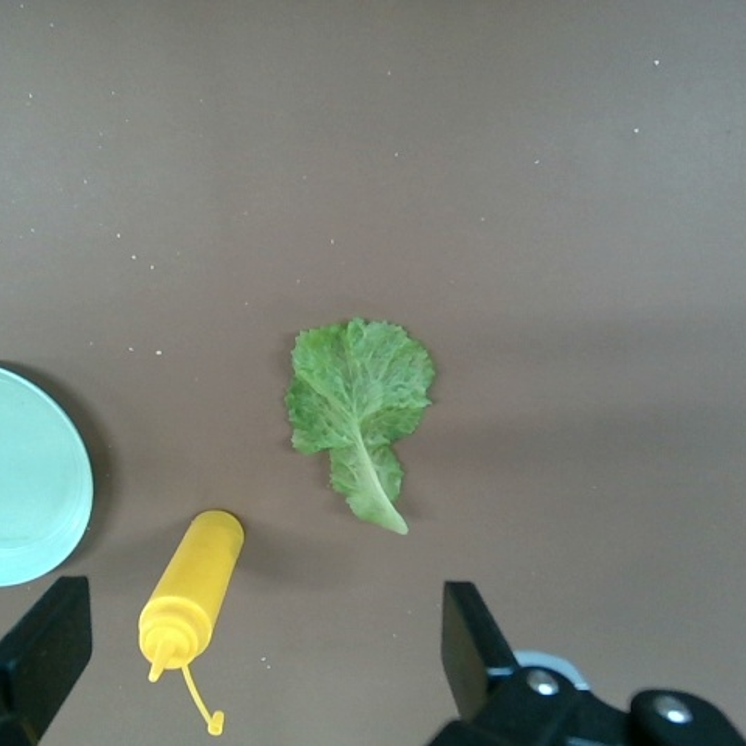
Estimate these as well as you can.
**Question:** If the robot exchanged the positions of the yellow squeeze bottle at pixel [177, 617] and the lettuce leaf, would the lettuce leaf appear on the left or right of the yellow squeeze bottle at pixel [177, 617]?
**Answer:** Left

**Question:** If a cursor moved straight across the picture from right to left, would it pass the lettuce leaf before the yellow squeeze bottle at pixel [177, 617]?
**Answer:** Yes

